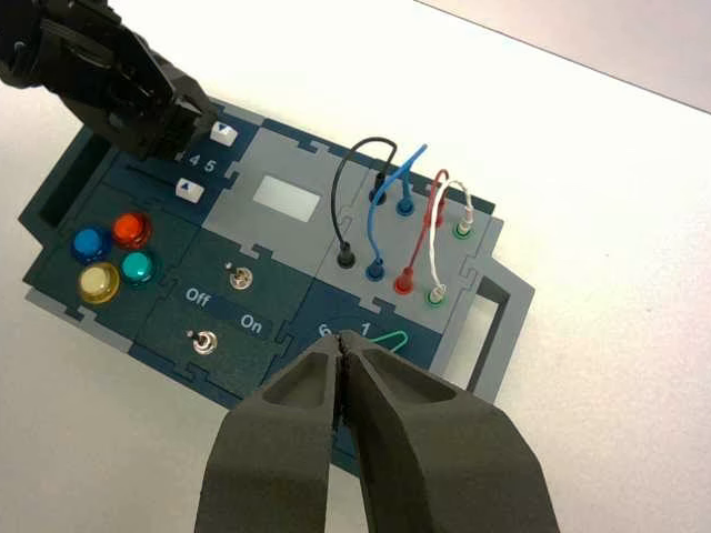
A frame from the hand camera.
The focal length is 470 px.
The picture puts the top slider at column 222, row 134 at a depth of 14.5 in.
Seen from the camera, point column 238, row 228 lies at a depth of 14.0 in.
When point column 306, row 410 and point column 558, row 480 are compared by distance to the camera, the closer is point column 306, row 410.
The scene depth at point column 601, row 188 is 18.3 in.
